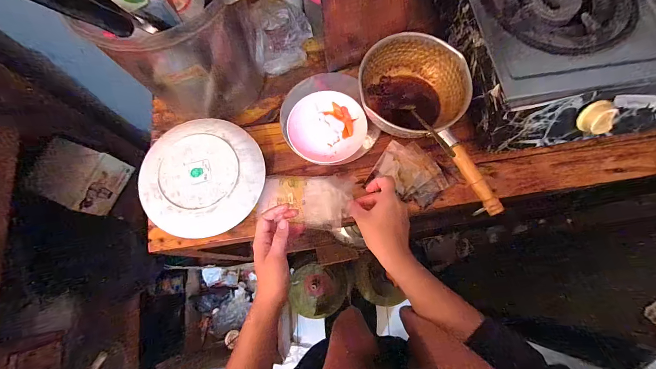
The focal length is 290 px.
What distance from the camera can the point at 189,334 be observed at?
1201 millimetres

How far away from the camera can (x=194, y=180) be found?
17.36 inches

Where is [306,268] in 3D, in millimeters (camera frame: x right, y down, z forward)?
(-90, 345, 1177)

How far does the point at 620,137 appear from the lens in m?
0.501

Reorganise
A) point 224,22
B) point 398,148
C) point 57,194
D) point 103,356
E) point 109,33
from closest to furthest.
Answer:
point 109,33 < point 224,22 < point 398,148 < point 57,194 < point 103,356

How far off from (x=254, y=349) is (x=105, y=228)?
2.605 ft

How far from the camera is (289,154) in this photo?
517 millimetres

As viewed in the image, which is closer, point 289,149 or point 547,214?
point 289,149

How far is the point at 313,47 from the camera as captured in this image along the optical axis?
572 mm

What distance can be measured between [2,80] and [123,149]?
32.9 centimetres

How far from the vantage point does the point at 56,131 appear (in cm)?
72.6

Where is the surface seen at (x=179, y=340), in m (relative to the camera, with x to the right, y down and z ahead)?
(-0.609, 0.638, 1.165)

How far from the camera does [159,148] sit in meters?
0.455

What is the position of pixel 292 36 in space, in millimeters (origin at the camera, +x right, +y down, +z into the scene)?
(-64, -265, 513)

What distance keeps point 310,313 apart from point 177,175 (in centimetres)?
88.7

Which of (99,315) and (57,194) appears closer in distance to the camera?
(57,194)

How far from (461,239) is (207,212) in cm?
61.7

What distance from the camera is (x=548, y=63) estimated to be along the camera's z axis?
43.3 cm

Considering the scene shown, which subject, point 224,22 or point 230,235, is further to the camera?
point 230,235

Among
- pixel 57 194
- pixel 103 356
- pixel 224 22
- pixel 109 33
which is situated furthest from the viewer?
pixel 103 356

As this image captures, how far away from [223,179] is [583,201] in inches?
25.15

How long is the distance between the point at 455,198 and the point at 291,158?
29.4 cm

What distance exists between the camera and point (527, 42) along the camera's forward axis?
0.442 meters
